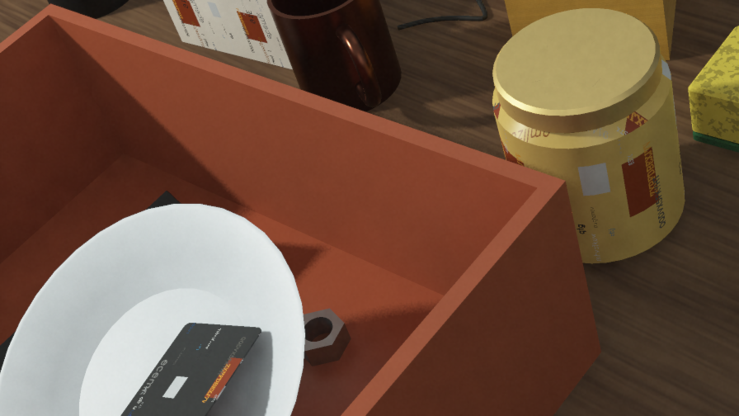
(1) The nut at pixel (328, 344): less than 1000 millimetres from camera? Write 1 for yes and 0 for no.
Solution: 1
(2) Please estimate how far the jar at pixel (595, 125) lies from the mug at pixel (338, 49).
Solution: Around 226 millimetres.
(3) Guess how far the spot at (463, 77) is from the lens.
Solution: About 785 millimetres.
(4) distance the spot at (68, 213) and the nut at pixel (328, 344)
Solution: It's about 245 millimetres.
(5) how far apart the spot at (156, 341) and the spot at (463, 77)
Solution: They're about 287 millimetres apart.
